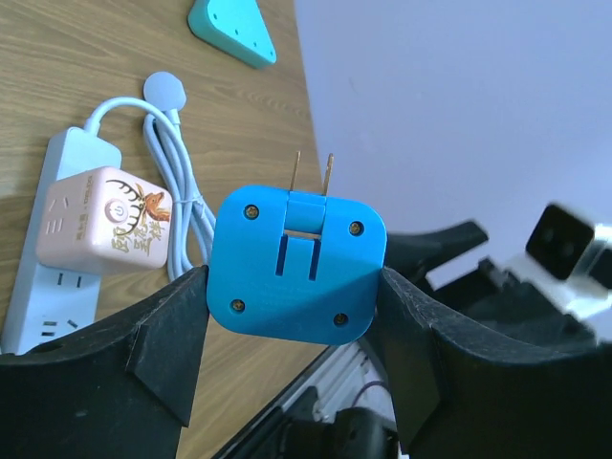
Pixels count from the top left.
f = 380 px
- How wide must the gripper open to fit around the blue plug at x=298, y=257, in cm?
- About 6.2 cm
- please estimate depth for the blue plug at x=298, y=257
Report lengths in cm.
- About 13.8 cm
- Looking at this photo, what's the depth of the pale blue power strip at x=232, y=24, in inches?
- About 17.9 in
